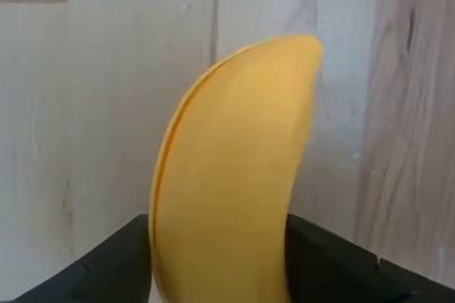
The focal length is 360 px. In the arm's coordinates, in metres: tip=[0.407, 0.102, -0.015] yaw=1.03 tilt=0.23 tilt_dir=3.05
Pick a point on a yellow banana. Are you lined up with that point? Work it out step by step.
Yellow banana: pixel (231, 163)
Where the gripper would land: (217, 225)
Gap right in the image ≈ 0.003 m
Gap up in the image ≈ 0.022 m
Image right, in the arm's axes = (cos(yaw), sin(yaw)) = (cos(1.03), sin(1.03)) = (0.515, 0.857)
Image up, in the arm's axes = (-sin(yaw), cos(yaw)) = (-0.857, 0.515)
Move = gap right · image right + gap up · image up = 0.003 · (0.515, 0.857) + 0.022 · (-0.857, 0.515) = (-0.017, 0.014) m
New position = tip + move = (0.407, 0.102) + (-0.017, 0.014) = (0.390, 0.116) m
Length of the move = √((-0.017)² + 0.014²) = 0.022 m
Lined up (within 0.02 m)? 0.022 ≥ 0.02, so no
